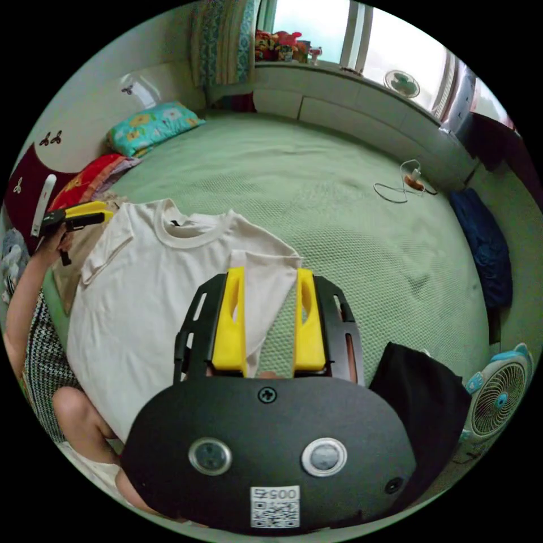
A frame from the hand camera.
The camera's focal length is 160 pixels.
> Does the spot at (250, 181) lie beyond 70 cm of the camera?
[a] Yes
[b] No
[b] No
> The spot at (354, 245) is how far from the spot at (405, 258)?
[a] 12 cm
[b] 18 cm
[b] 18 cm
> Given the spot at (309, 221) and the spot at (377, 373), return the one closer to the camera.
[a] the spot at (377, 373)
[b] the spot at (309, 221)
[a] the spot at (377, 373)
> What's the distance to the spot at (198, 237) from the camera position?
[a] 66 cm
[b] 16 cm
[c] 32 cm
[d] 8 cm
[c] 32 cm
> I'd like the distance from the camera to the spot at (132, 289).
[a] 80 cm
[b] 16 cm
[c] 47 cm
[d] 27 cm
[d] 27 cm
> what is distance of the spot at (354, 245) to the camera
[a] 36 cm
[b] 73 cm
[a] 36 cm
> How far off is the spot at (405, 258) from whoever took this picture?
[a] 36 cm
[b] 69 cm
[a] 36 cm
